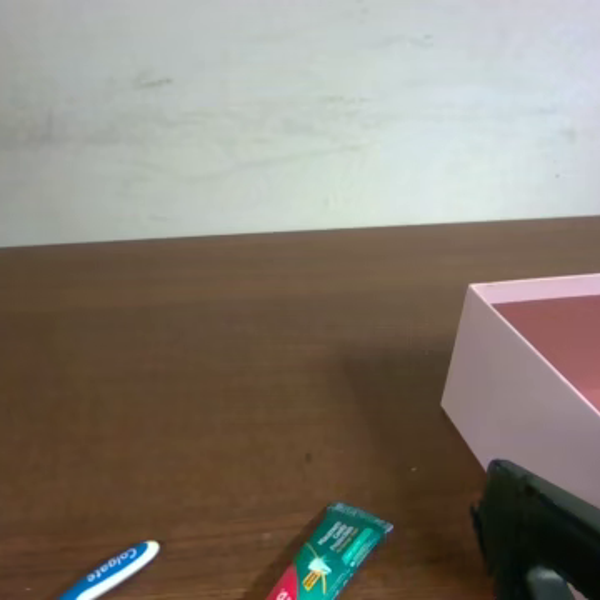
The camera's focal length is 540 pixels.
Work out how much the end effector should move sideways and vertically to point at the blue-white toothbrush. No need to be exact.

Left: 4 centimetres / down: 16 centimetres.

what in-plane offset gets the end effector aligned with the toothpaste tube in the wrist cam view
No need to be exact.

Right: 7 centimetres / down: 15 centimetres.

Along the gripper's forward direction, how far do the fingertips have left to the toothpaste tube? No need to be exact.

12 centimetres.

